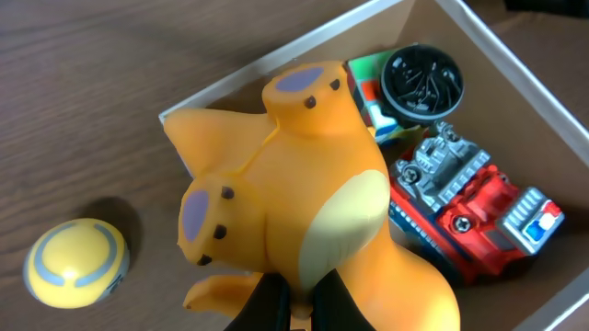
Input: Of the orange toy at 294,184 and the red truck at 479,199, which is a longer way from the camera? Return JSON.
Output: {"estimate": "red truck"}
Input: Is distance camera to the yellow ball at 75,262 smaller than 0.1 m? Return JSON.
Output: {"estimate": false}
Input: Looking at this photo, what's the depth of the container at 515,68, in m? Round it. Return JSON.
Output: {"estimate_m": 0.16}
